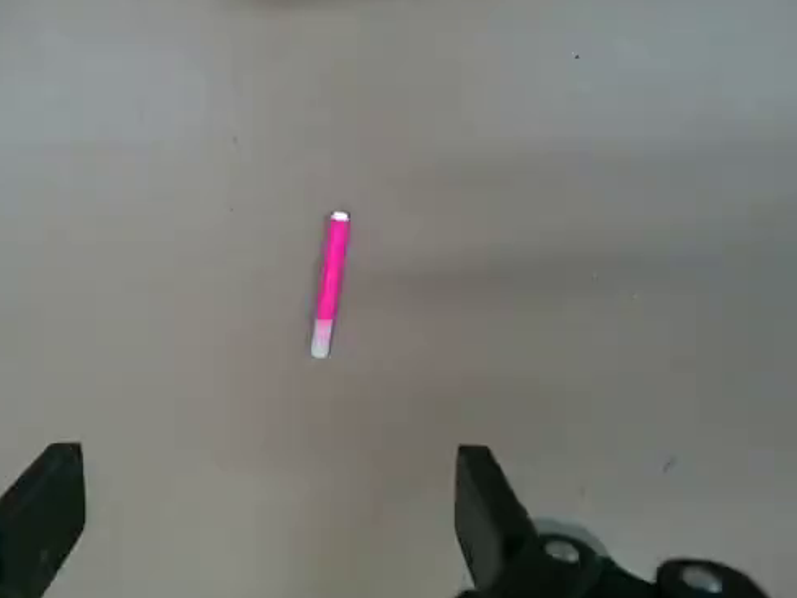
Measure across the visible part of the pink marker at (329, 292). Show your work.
Actual size: about 13.3 cm
Edges: (320, 356), (341, 211)
Size in pixels = sqrt((341 - 320)^2 + (356 - 211)^2) = 147 px
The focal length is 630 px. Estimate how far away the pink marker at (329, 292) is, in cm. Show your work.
Distance = focal length * actual size / size in pixels = 630 * 13.3 / 147 = 57.0 cm
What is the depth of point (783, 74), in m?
0.54
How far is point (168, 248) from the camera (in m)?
0.56
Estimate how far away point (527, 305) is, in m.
0.57
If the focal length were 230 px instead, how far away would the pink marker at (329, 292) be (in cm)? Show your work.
Distance = focal length * actual size / size in pixels = 230 * 13.3 / 147 = 20.8 cm
